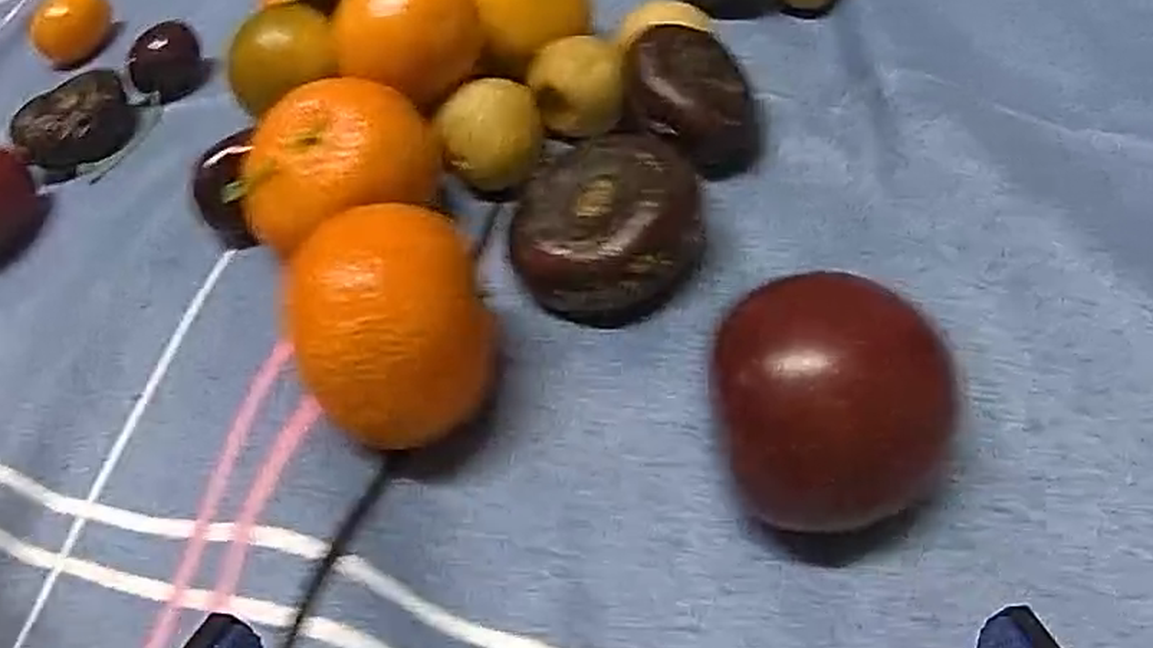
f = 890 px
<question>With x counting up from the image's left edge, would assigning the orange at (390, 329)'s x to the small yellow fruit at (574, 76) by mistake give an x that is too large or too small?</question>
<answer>too small</answer>
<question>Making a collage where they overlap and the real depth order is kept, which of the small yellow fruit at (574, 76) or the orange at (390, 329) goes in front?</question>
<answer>the orange</answer>
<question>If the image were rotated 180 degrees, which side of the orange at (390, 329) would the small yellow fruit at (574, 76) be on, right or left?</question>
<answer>left</answer>
